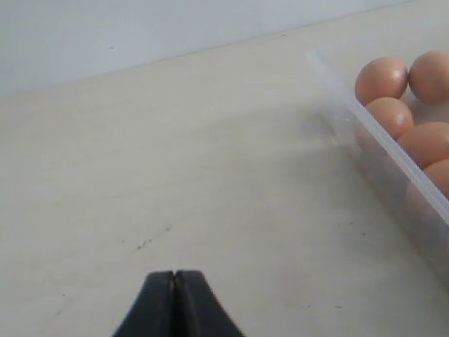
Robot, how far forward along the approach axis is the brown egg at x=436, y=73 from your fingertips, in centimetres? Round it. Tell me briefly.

Something like 31 cm.

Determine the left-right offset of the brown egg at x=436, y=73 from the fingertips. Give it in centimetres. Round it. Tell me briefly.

About 22 cm to the right.

